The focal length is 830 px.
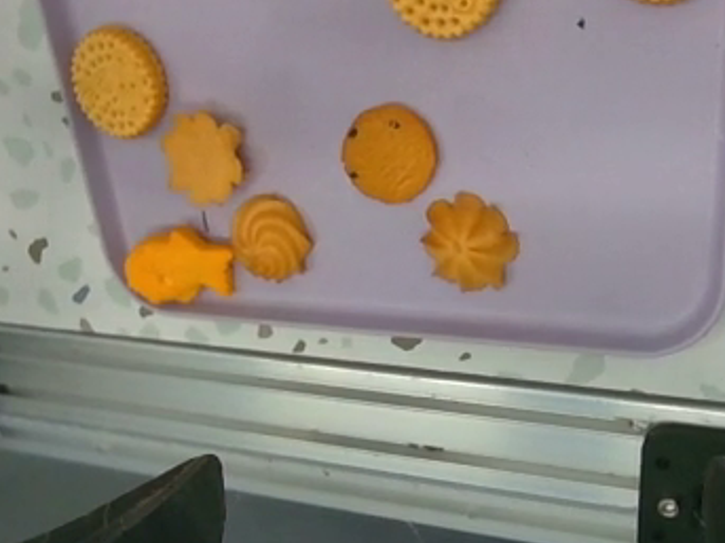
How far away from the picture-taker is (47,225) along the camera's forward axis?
47.8cm

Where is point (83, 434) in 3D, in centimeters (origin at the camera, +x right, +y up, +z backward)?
(-16.9, -10.0, -52.3)

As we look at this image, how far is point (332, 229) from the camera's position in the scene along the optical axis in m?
0.394

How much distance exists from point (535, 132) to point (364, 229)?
0.303 feet

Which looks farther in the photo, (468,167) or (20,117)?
(20,117)

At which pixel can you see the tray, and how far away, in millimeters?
(580, 174), 333 millimeters

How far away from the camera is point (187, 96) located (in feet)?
1.326

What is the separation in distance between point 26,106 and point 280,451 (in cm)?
21.8

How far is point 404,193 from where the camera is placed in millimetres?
364

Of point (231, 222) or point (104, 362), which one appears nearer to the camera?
point (231, 222)

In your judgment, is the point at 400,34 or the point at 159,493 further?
the point at 400,34

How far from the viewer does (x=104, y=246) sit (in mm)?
446

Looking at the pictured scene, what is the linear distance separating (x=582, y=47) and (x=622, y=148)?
0.134 ft

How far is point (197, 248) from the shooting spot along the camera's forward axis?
1.366 feet

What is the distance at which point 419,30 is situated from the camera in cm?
33.3

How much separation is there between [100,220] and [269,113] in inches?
4.54

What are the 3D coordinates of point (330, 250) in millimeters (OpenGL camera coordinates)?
(-14, 9, -398)

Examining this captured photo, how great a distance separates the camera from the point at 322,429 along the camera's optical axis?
441 mm
